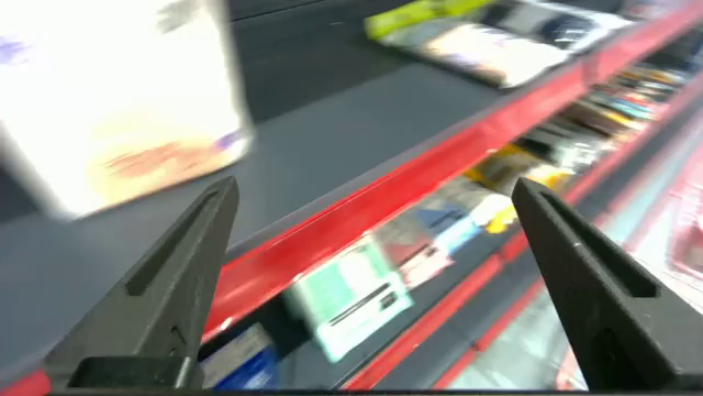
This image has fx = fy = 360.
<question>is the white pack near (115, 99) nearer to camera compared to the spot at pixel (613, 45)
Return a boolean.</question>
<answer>True</answer>
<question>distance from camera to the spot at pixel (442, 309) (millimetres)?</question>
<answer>Around 706 millimetres.</answer>
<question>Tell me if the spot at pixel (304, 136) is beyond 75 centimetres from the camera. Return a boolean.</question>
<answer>False</answer>
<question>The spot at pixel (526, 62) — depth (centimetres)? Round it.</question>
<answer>Around 41 centimetres.</answer>
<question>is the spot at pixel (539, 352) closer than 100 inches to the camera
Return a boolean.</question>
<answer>True</answer>
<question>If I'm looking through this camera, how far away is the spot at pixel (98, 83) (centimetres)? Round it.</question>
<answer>Around 23 centimetres.</answer>
